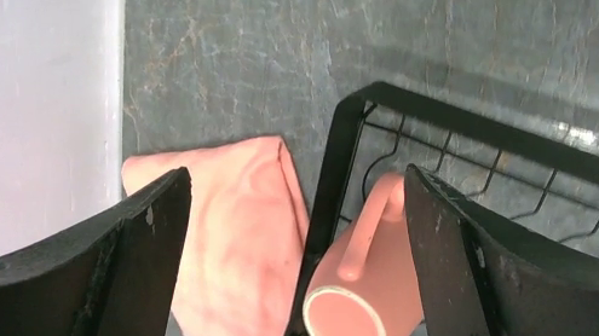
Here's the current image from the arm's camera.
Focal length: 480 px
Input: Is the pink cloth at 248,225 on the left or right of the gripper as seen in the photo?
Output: Left.
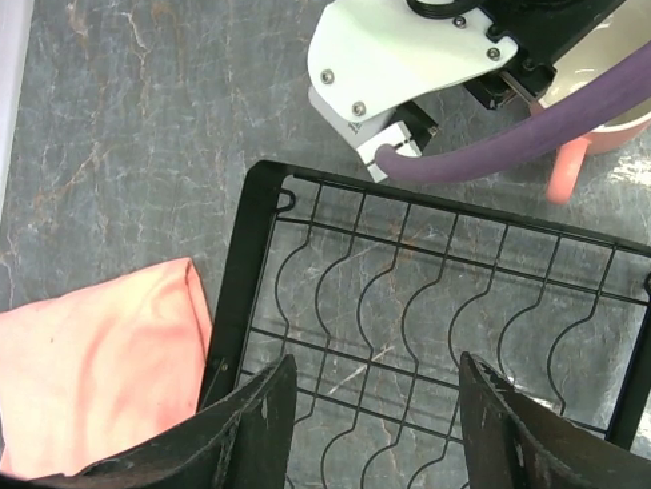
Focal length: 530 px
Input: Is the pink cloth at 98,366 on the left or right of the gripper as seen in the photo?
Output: Left.
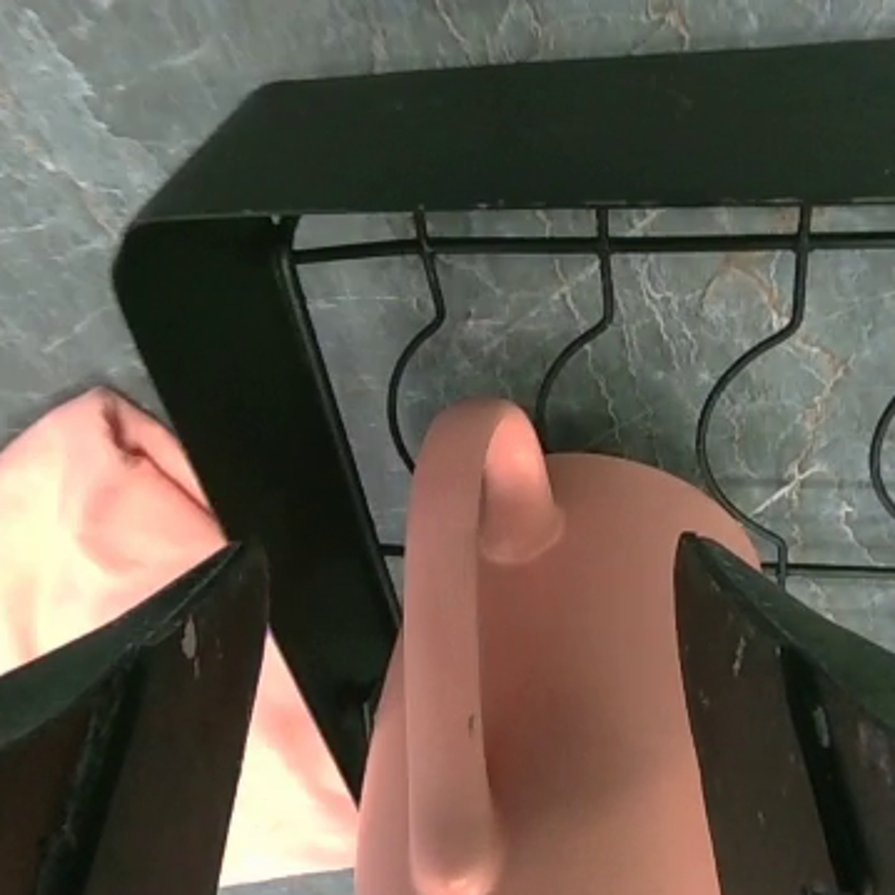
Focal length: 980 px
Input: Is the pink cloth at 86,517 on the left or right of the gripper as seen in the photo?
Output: Left.
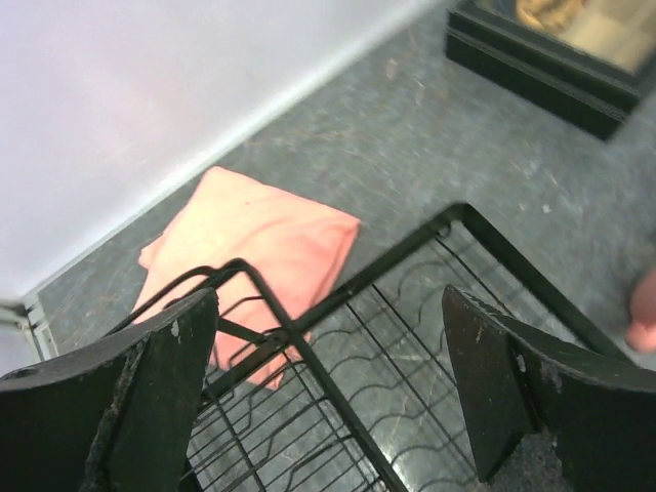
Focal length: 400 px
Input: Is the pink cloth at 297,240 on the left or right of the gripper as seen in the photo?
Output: Left.
